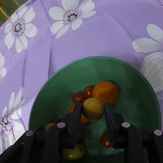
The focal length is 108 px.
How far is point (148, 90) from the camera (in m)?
0.11
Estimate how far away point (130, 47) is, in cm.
24.8
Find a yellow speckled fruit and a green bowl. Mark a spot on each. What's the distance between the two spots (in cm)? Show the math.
Yellow speckled fruit: pixel (93, 109), depth ≈ 10.4 cm
Green bowl: pixel (146, 83), depth ≈ 11.6 cm
Offset across the image ≈ 6.7 cm
Depth offset = 11.6 − 10.4 = 1.2 cm
Distance = √(offset across the image² + depth offset²) = √(6.7² + 1.2²) = 6.8 cm
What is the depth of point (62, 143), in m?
0.06
